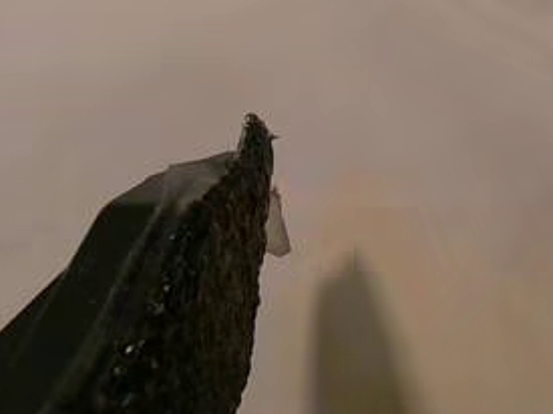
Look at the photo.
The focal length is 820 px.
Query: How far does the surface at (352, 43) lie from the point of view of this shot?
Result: about 14.8 centimeters
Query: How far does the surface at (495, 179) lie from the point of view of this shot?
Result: about 12.8 centimeters
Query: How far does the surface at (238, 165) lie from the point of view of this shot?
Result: about 9.7 centimeters
